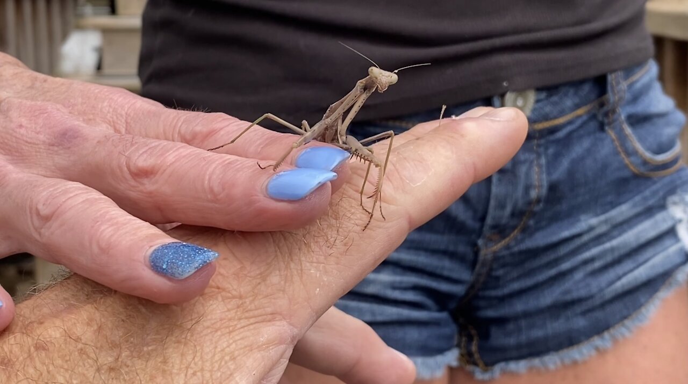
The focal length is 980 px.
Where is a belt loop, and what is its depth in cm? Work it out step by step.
Position in the image: (614, 95)
Endpoints: (610, 122), (618, 71)
Span in the image = sqrt((618 - 610)**2 + (122 - 71)**2) = 52 px
Physical span ~ 5.0 cm
Depth = focal length * physical span / span in the image = 980 * 5.0 / 52 = 94.2 cm
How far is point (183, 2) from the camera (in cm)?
95.6
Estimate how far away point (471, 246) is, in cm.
93.5
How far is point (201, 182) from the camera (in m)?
0.704
